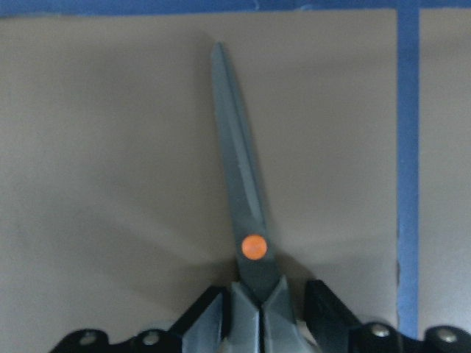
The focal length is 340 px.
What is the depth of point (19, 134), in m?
0.132
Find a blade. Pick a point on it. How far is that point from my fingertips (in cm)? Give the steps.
Where the fingertips would meet: pixel (263, 299), depth ≈ 16.0 cm
Blade: pixel (259, 273), depth ≈ 13.8 cm
Ahead = object depth - fingertip depth = 13.8 - 16.0 = -2.2 cm
Right of the fingertips ≈ -0.3 cm
Down from the fingertips ≈ -1.9 cm
Distance = √(ahead² + right² + down²) = √((-2.2)² + (-0.3)² + (-1.9)²) = 2.9 cm
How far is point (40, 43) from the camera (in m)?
0.130
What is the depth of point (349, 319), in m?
0.121
